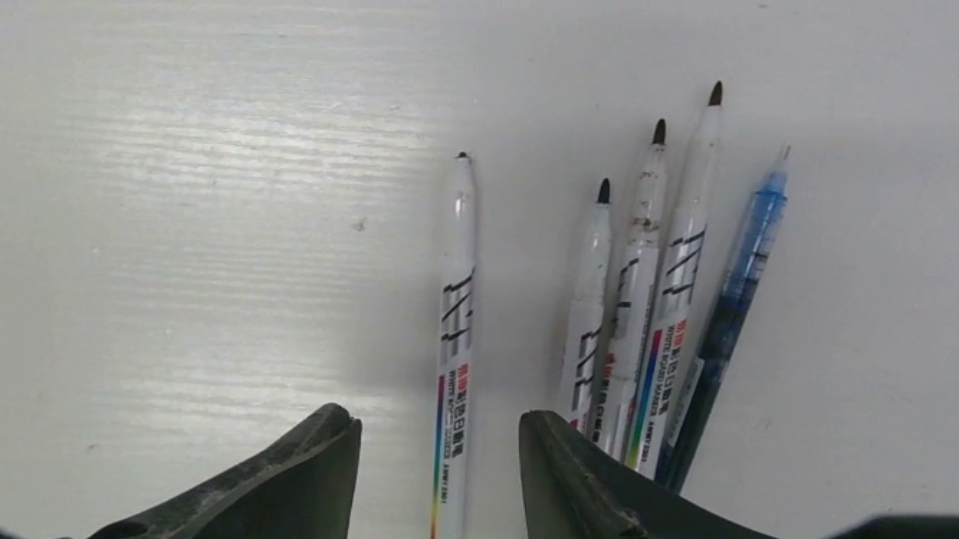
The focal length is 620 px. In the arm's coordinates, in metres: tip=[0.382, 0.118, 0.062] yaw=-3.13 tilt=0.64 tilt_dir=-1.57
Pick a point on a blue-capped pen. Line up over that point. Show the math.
Blue-capped pen: at (754, 243)
Where the gripper would land: (436, 368)
Error right in the image: about 0.094 m
Error up in the image: about 0.040 m
Image right, in the arm's axes = (cos(yaw), sin(yaw)) = (cos(-3.13), sin(-3.13)) = (-1.000, -0.012)
Image up, in the arm's axes = (-sin(yaw), cos(yaw)) = (0.012, -1.000)
Move = error right * image right + error up * image up = 0.094 * (-1.000, -0.012) + 0.040 * (0.012, -1.000) = (-0.094, -0.041) m
Target = tip + move = (0.382, 0.118) + (-0.094, -0.041) = (0.288, 0.077) m
Length of the move = sqrt((-0.094)^2 + (-0.041)^2) = 0.103 m
Lined up to begin with (within 0.02 m)? 0.103 >= 0.02, so no
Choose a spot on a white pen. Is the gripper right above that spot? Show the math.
White pen: at (457, 243)
Where the gripper would land: (436, 368)
Error right in the image: about 0.005 m
Error up in the image: about 0.038 m
Image right, in the arm's axes = (cos(yaw), sin(yaw)) = (cos(-3.13), sin(-3.13)) = (-1.000, -0.012)
Image up, in the arm's axes = (-sin(yaw), cos(yaw)) = (0.012, -1.000)
Move = error right * image right + error up * image up = 0.005 * (-1.000, -0.012) + 0.038 * (0.012, -1.000) = (-0.005, -0.038) m
Target = tip + move = (0.382, 0.118) + (-0.005, -0.038) = (0.377, 0.080) m
Length of the move = sqrt((-0.005)^2 + (-0.038)^2) = 0.038 m
Lined up (within 0.02 m)? 0.038 >= 0.02, so no
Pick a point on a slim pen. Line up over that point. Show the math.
Slim pen: at (686, 236)
Where the gripper would land: (436, 368)
Error right in the image: about 0.073 m
Error up in the image: about 0.041 m
Image right, in the arm's axes = (cos(yaw), sin(yaw)) = (cos(-3.13), sin(-3.13)) = (-1.000, -0.012)
Image up, in the arm's axes = (-sin(yaw), cos(yaw)) = (0.012, -1.000)
Move = error right * image right + error up * image up = 0.073 * (-1.000, -0.012) + 0.041 * (0.012, -1.000) = (-0.073, -0.042) m
Target = tip + move = (0.382, 0.118) + (-0.073, -0.042) = (0.309, 0.076) m
Length of the move = sqrt((-0.073)^2 + (-0.042)^2) = 0.084 m
Lined up to begin with (within 0.02 m)? 0.084 >= 0.02, so no
